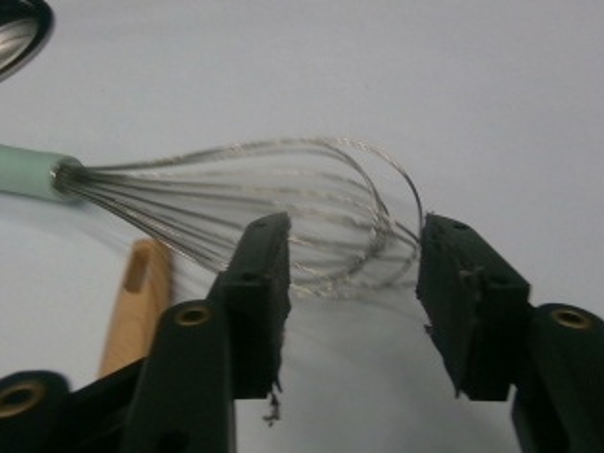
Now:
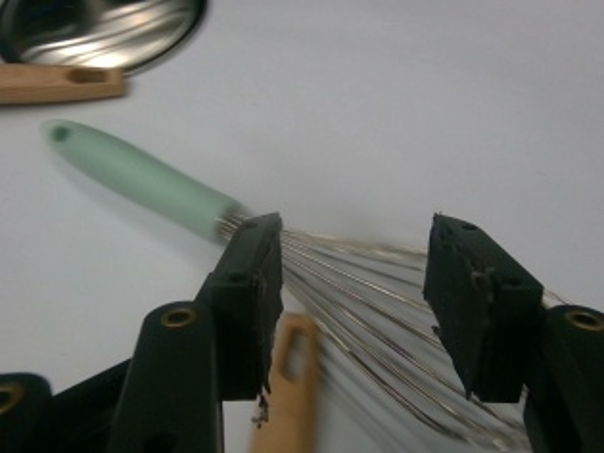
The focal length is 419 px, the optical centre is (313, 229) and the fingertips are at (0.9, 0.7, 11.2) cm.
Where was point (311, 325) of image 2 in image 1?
[160, 247]
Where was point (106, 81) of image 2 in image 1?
out of view
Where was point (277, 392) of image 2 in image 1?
[121, 303]
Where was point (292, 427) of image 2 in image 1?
[135, 327]
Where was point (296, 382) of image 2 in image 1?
[140, 293]
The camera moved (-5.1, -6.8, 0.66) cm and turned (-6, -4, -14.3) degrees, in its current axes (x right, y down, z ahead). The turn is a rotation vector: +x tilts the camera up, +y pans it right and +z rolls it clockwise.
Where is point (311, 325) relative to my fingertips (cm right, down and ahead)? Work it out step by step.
In image 1: (160, 247)
Lens distortion: small
With the camera's turn undone = (160, 247) rotated by (6, 4, 14.3) degrees = (197, 169)
Parallax in y = 169 - 325 = -156 px
Pixels from centre = 169 - 229 = -60 px
Depth = (focal length × move down - pixels from centre × move ahead) / parallax = (419 × (-6.8) - (-60) × 0.66) / (-156) = (-2849.2 - (-39.6)) / (-156) = -2809.6 / (-156) = 18.0 cm
Right of the camera = (x - centre x) × depth / focal length = (311 - 313) × 18.0 / 419 = -0.1 cm
Down from the camera = (y - centre y) × depth / focal length = (325 - 229) × 18.0 / 419 = 4.1 cm
From the fingertips = (right, down, depth) - fingertips = (-0.1, 4.1, 18.0) - (0.9, 0.7, 11.2) = (-1.0, 3.4, 6.8) cm
Is that point where the fingertips would close? no
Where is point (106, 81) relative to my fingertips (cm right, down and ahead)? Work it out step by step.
In image 1: out of view, so can't triangulate
Estimated depth ≈ 24.9 cm
Right of the camera = (x - centre x) × depth / focal length = (106 - 313) × 24.9 / 419 = -12.3 cm
Down from the camera = (y - centre y) × depth / focal length = (81 - 229) × 24.9 / 419 = -8.8 cm
From the fingertips = (right, down, depth) - fingertips = (-12.3, -8.8, 24.9) - (0.9, 0.7, 11.2) = (-13.2, -9.5, 13.7) cm
Is that point where the fingertips would close? no
